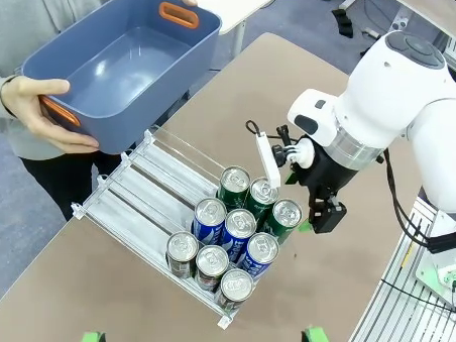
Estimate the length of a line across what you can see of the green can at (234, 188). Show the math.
Physical size ~ 4.7 cm
Edges: (220, 185), (247, 192)
Size in pixels = sqrt((247 - 220)**2 + (192 - 185)**2) = 28 px
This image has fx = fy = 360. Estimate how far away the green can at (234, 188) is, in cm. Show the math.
Depth = focal length * physical size / size in pixels = 360 * 4.7 / 28 = 60.4 cm
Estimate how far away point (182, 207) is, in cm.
73.3
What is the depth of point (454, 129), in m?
0.324
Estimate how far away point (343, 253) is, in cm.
72.5
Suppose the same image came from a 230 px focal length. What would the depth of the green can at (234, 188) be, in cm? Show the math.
Depth = focal length * physical size / size in pixels = 230 * 4.7 / 28 = 38.6 cm
